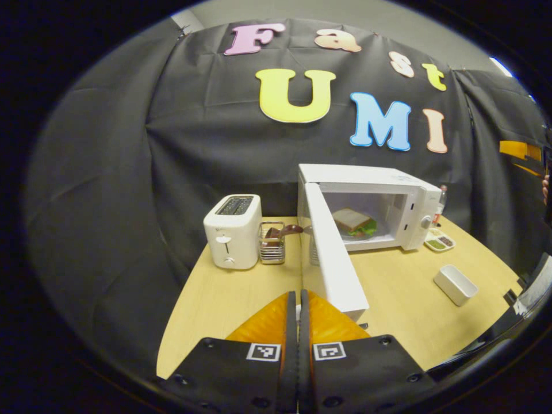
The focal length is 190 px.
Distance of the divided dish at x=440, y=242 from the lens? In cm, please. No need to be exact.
52 centimeters
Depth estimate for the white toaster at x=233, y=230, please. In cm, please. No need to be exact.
44 centimeters
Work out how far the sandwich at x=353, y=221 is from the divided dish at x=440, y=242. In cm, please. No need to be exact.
43 centimeters
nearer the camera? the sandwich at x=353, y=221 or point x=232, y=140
the sandwich at x=353, y=221
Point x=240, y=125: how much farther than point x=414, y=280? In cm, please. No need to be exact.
29 centimeters
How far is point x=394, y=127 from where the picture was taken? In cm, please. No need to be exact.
70 centimeters
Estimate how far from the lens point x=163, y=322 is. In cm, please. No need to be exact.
60 centimeters
